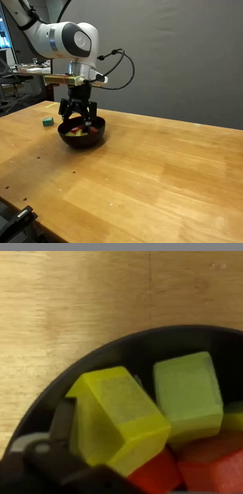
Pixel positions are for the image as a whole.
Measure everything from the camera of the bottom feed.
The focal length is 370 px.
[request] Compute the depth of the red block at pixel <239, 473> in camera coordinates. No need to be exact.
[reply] 0.17 m
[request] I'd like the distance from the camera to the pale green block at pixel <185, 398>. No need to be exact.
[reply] 0.18 m
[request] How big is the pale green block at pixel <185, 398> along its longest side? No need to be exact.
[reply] 0.04 m
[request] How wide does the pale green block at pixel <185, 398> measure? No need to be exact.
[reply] 0.03 m
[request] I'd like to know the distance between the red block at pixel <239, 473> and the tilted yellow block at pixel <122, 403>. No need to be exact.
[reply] 0.06 m
